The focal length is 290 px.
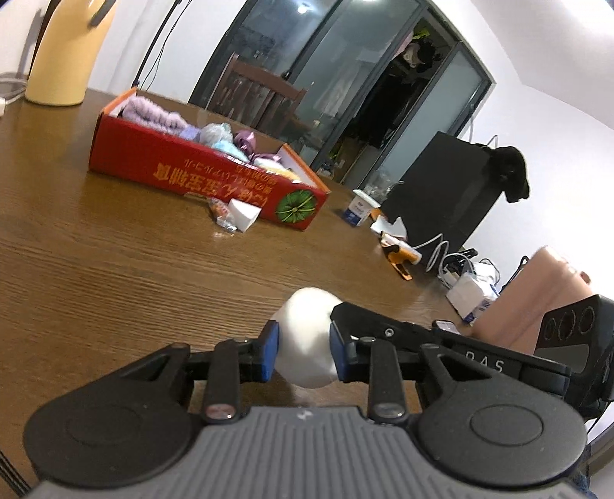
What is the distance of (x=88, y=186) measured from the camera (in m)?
0.24

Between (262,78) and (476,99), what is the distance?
2.44m

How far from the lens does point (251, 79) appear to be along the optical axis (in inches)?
44.62

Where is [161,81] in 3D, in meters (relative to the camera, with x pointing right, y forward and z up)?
(-0.948, 1.481, 1.104)

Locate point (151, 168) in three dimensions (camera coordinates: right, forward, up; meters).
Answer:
(-0.180, 0.291, 0.095)

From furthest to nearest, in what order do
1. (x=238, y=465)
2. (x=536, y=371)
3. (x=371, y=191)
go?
1. (x=371, y=191)
2. (x=536, y=371)
3. (x=238, y=465)

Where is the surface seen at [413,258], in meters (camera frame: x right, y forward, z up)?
(0.221, 0.573, -0.018)

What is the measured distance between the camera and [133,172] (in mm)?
285

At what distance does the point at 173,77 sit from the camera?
4.917ft

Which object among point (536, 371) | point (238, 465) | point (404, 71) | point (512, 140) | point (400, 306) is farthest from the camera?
point (404, 71)

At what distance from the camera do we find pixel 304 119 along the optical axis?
2.15 metres

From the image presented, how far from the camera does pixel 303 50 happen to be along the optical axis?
1.76m

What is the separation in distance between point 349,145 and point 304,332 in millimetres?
3173

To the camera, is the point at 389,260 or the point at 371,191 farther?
the point at 371,191

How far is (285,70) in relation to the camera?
184.3 cm

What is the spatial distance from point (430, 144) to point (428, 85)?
6.434 feet

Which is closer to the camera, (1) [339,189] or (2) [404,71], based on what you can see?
(1) [339,189]

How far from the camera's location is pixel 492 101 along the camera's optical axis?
2313 mm

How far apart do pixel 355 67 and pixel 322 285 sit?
223.5 centimetres

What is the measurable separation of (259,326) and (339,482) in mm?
202

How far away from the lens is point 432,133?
2503mm

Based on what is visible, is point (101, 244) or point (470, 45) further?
point (470, 45)

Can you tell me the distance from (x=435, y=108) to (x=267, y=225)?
105.41 inches
